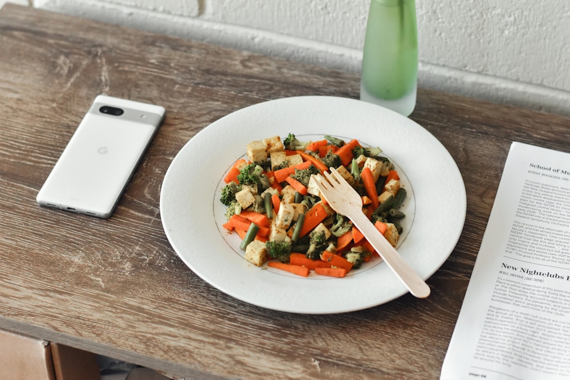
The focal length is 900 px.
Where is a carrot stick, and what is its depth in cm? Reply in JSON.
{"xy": [245, 224], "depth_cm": 83.6}
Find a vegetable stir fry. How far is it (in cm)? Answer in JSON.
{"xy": [300, 207], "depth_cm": 83.9}
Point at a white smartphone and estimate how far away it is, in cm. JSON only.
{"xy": [101, 156], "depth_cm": 93.2}
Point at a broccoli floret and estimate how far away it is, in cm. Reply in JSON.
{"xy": [254, 176], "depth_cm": 86.6}
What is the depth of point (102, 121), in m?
0.97
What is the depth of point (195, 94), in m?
1.02
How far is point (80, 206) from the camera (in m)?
0.89
